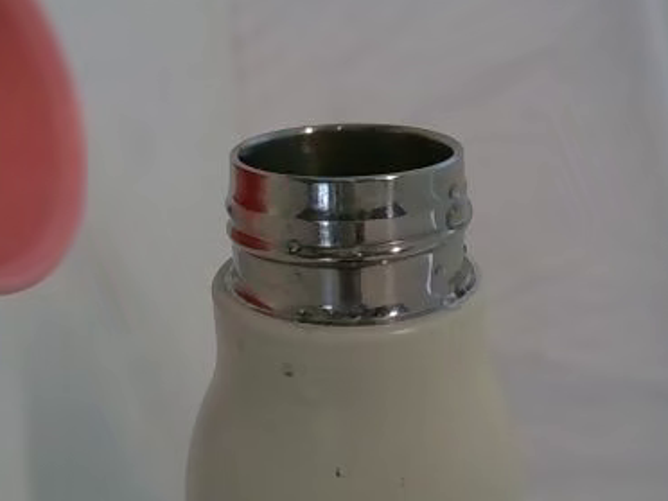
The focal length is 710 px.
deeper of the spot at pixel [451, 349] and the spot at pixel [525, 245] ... spot at pixel [525, 245]
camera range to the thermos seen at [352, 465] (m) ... 0.12
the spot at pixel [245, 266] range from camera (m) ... 0.12
